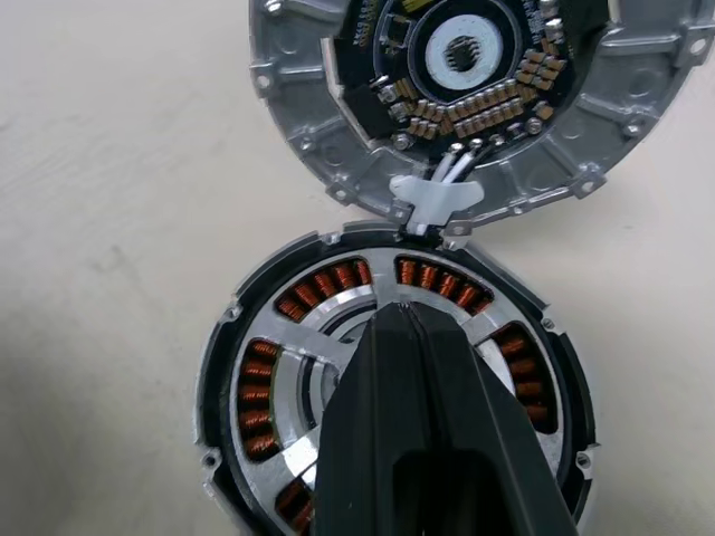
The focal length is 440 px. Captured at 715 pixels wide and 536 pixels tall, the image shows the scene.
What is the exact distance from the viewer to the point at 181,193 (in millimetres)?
160

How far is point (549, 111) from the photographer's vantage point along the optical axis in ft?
0.336

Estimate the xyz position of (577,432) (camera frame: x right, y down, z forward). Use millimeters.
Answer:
(54, 39, 105)

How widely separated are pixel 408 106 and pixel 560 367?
0.077 metres

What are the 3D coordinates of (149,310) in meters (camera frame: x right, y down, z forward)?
(-0.063, 0.013, 0.136)

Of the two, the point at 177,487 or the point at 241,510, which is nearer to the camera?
the point at 241,510

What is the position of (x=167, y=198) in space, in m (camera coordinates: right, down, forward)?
(-0.067, -0.026, 0.158)

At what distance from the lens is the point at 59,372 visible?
0.124 m

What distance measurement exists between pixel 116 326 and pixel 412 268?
9.0 centimetres

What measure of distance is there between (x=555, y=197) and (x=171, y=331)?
0.115m

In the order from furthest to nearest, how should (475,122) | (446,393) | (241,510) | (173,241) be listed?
1. (173,241)
2. (475,122)
3. (241,510)
4. (446,393)

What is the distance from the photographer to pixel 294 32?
0.098m

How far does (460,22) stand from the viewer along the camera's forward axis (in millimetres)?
97

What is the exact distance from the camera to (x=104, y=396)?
0.400ft

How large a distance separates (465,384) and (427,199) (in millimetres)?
63

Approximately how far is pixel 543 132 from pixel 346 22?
53 mm

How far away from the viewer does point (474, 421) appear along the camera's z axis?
0.062m

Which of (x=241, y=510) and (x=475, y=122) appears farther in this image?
(x=475, y=122)

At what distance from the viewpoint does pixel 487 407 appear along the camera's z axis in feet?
0.214

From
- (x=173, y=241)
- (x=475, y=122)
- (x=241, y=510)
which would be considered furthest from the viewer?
(x=173, y=241)

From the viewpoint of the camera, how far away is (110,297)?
13.7cm

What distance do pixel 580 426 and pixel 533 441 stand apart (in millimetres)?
53
